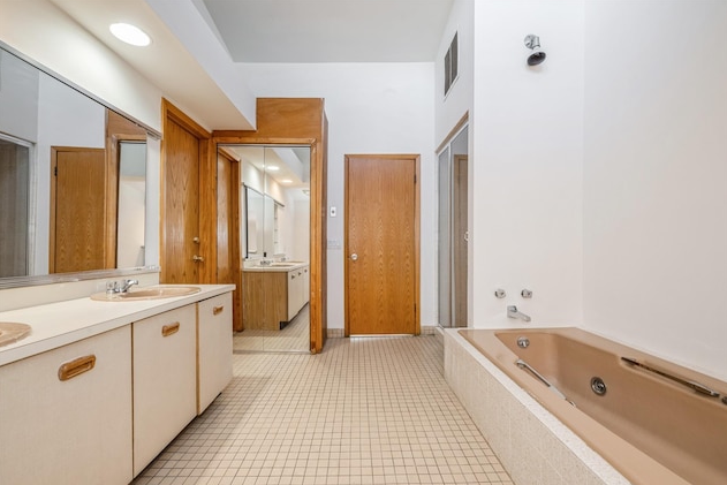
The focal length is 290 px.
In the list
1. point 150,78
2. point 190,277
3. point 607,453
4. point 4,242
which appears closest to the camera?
point 607,453

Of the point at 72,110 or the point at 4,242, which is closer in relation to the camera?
the point at 4,242

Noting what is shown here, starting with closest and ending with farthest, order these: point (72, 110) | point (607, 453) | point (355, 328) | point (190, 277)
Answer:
point (607, 453), point (72, 110), point (190, 277), point (355, 328)

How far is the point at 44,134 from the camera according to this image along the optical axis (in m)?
1.28

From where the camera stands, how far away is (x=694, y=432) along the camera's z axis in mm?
1183

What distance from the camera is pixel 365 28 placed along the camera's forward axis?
2.80 m

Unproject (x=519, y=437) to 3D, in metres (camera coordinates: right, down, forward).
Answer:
(0.64, 0.79, 1.20)

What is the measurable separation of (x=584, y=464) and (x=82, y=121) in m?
2.48

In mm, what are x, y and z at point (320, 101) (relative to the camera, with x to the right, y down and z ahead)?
(-397, -1315, 2758)

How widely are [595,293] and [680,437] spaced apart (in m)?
0.93

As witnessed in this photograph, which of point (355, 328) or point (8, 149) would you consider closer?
point (8, 149)

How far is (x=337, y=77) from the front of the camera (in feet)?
10.8

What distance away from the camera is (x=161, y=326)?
1.33 m

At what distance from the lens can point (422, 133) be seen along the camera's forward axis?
332 cm

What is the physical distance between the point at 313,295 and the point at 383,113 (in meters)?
2.14

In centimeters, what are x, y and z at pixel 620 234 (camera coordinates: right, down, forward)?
(154, -5, 176)

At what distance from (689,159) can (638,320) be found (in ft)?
2.85

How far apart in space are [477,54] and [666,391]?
2.16 metres

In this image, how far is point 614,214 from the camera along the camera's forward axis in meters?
1.80

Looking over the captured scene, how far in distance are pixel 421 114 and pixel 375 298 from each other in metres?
2.14

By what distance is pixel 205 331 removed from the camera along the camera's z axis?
5.48ft

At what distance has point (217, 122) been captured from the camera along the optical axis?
257 cm

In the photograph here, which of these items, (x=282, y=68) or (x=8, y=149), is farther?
(x=282, y=68)
